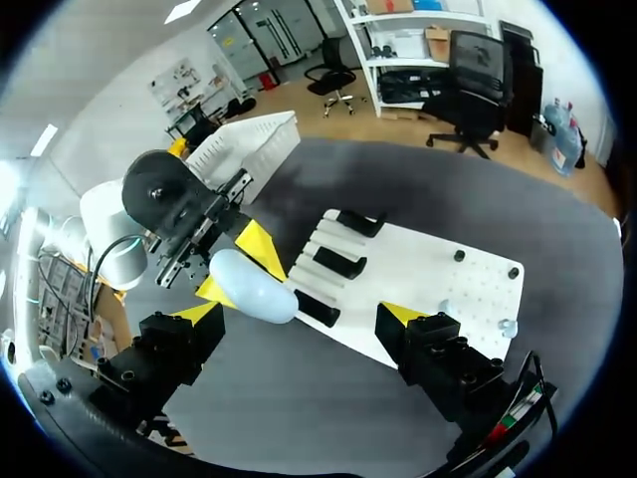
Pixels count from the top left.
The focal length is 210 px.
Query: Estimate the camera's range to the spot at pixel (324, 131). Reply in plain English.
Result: The depth of the spot at pixel (324, 131) is 1904 millimeters.
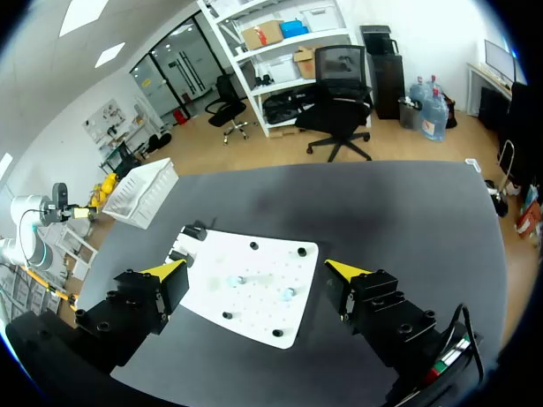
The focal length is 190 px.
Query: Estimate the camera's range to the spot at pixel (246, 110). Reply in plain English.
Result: The depth of the spot at pixel (246, 110) is 2941 millimeters.
